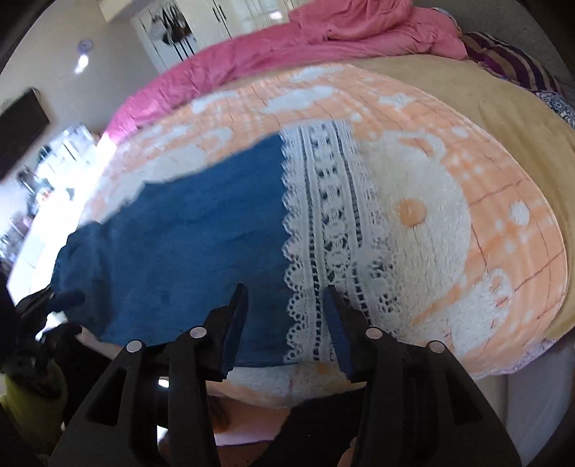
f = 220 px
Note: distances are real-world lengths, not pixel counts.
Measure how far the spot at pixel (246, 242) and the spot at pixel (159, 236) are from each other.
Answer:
The estimated distance from the spot at pixel (159, 236) to the spot at pixel (246, 242) is 10.4cm.
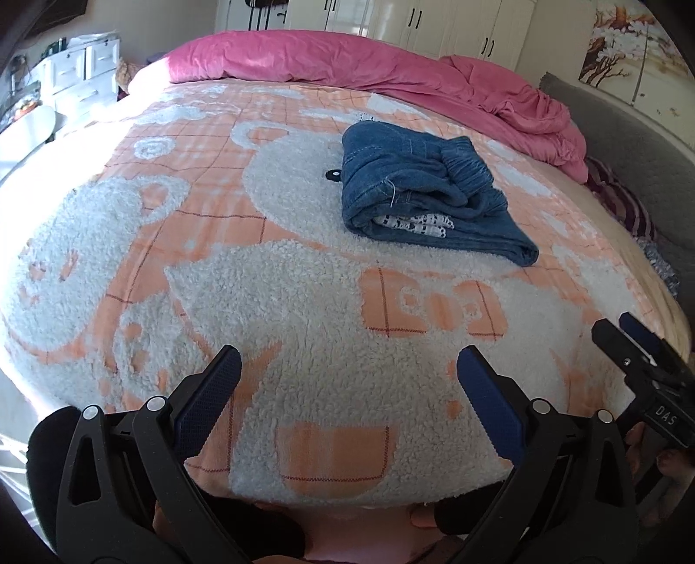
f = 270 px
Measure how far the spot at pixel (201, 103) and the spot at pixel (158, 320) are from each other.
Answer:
The estimated distance from the spot at pixel (158, 320) to the spot at pixel (201, 103) is 45.5cm.
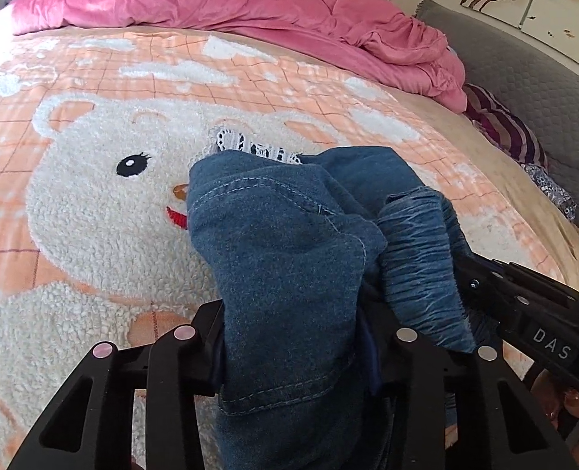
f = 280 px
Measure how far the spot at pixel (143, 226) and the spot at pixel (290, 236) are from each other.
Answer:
The estimated distance from the spot at pixel (290, 236) to the spot at pixel (143, 226) is 11.0cm.
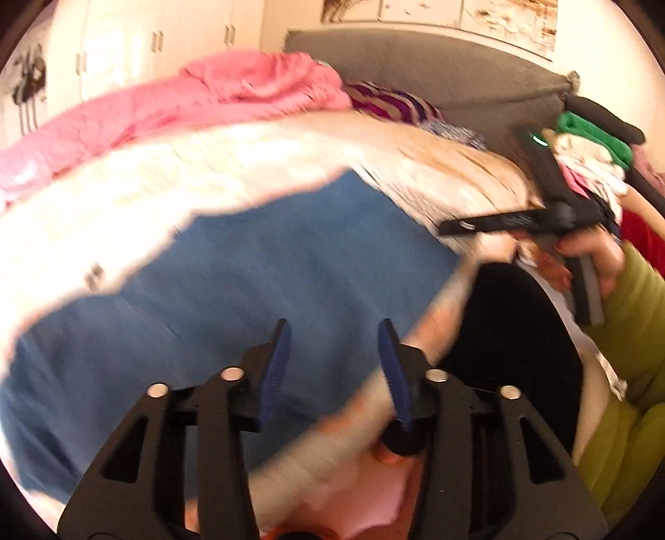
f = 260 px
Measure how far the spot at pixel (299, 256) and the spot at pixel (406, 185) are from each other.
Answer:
The estimated distance from the spot at pixel (406, 185) to the spot at pixel (299, 256) is 25.7cm.
